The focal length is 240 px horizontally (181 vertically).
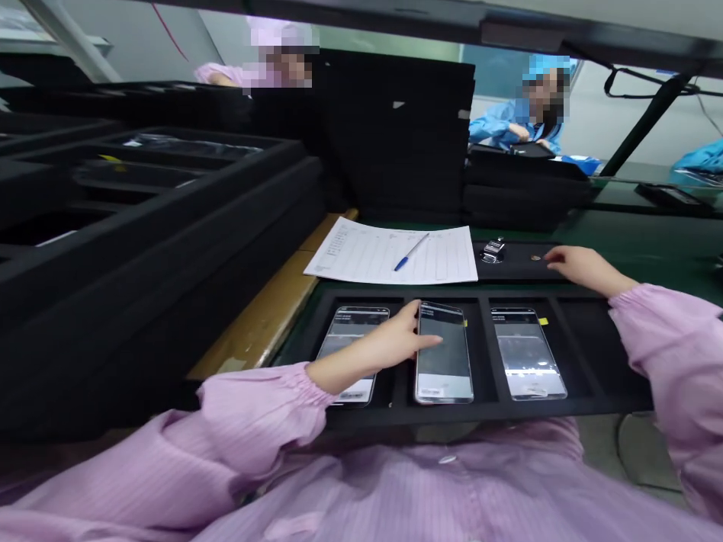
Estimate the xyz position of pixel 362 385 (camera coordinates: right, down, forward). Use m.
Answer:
(0.002, 0.177, 0.301)

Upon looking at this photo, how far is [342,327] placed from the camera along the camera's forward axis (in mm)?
368

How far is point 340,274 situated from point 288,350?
0.165 metres

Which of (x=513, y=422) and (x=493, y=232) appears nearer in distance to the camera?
(x=513, y=422)

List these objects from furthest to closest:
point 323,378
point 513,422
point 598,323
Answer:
point 513,422
point 598,323
point 323,378

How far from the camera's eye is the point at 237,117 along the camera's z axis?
0.821 metres

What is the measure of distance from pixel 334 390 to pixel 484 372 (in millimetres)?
170

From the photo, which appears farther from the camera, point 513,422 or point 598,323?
point 513,422

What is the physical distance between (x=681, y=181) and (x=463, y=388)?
205.1cm

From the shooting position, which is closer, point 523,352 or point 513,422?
point 523,352

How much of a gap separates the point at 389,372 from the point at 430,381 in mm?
51

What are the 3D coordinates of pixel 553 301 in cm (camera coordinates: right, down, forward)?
(30.1, 6.7, 31.7)

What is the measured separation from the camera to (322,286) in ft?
1.487

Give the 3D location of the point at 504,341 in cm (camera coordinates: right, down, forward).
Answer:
(19.4, 13.3, 29.7)

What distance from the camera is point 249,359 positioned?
363 millimetres

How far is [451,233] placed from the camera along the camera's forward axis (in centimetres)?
51.4

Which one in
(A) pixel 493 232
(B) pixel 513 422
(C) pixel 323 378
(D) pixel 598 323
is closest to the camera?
(C) pixel 323 378

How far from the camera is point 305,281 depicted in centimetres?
45.1

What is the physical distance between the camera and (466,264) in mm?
419

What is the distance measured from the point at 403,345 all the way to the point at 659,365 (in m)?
0.265

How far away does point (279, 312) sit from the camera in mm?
410

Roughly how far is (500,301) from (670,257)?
1.569 feet

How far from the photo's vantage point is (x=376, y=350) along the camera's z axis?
24.1 cm
